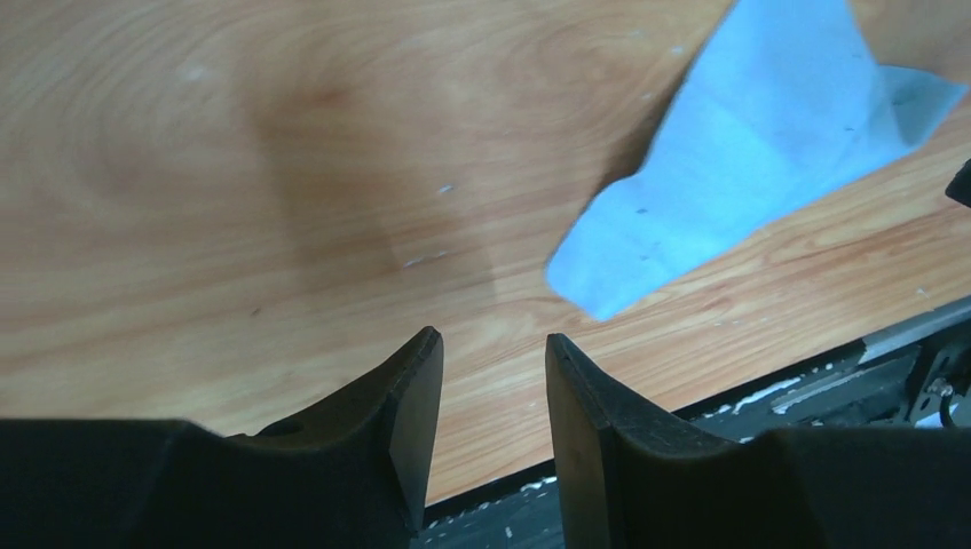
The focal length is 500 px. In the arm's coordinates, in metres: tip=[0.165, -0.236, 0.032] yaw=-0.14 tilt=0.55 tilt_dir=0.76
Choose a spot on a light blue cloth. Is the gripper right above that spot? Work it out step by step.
Light blue cloth: at (790, 117)
Spot straight below the gripper: (466, 302)
Error right in the image ≈ 0.111 m
Error up in the image ≈ 0.061 m
Image right, in the arm's axes = (cos(yaw), sin(yaw)) = (cos(-0.14), sin(-0.14)) = (0.990, -0.140)
Image up, in the arm's axes = (-sin(yaw), cos(yaw)) = (0.140, 0.990)
Move = error right × image right + error up × image up = 0.111 × (0.990, -0.140) + 0.061 × (0.140, 0.990) = (0.118, 0.045) m
Target = tip + move = (0.165, -0.236) + (0.118, 0.045) = (0.283, -0.191) m
Distance to move = √(0.118² + 0.045²) = 0.126 m
Lined up (within 0.02 m)? 0.126 ≥ 0.02, so no
